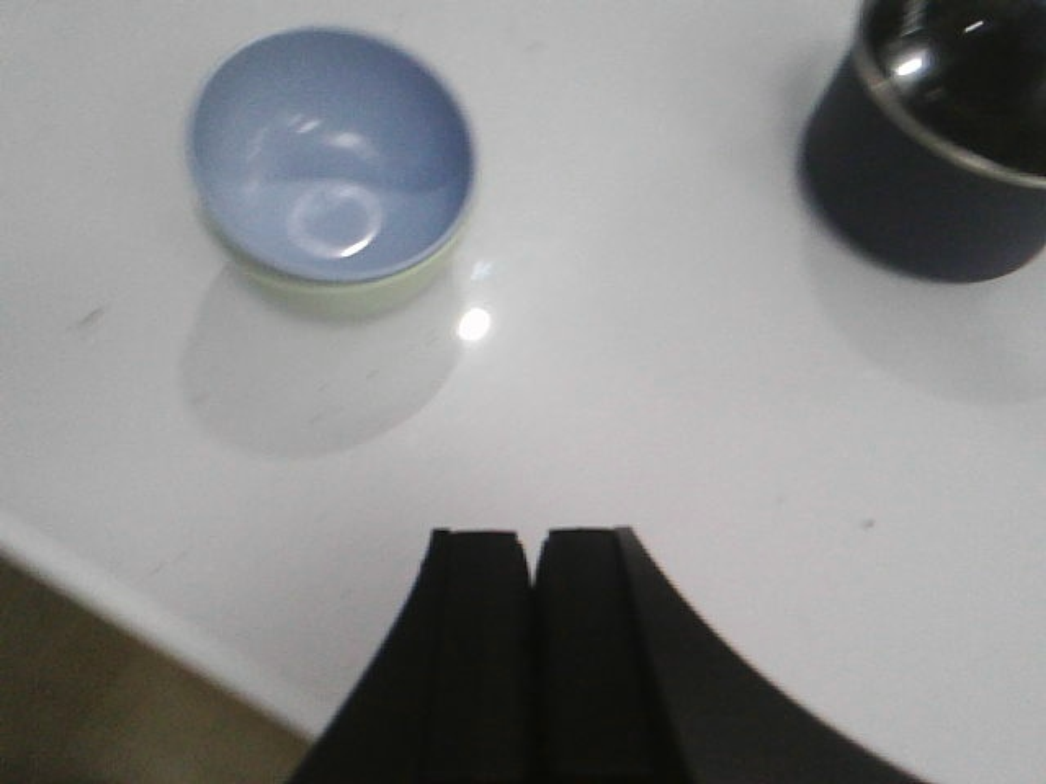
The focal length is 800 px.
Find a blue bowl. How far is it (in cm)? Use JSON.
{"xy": [332, 164], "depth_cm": 43.6}
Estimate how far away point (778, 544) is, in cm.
38.7
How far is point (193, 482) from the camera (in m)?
0.371
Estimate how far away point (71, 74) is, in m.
0.486
